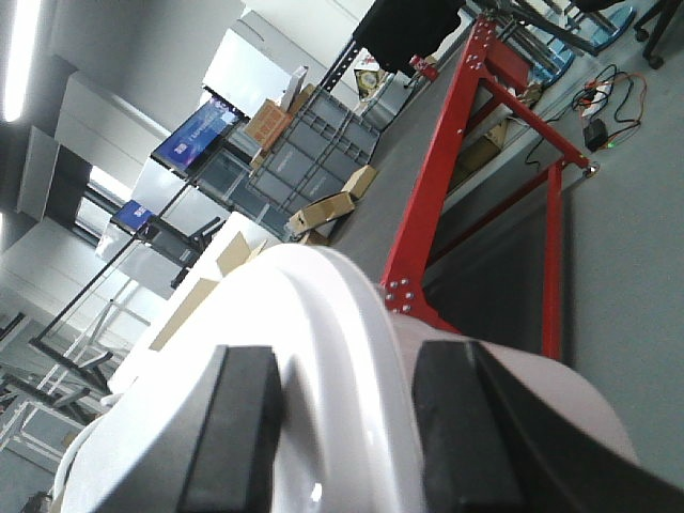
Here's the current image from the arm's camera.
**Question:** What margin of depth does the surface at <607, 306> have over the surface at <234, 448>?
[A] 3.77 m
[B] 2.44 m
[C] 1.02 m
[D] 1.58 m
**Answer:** D

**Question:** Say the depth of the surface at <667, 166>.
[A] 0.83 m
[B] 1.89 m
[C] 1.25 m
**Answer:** B

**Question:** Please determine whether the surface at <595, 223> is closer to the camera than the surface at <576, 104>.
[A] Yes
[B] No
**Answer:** A

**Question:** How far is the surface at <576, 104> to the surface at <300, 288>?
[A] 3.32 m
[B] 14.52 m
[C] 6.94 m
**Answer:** A

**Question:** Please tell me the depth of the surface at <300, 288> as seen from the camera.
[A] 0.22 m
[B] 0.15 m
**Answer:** B

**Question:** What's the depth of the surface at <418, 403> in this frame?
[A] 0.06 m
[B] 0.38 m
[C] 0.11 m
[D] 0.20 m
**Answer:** C

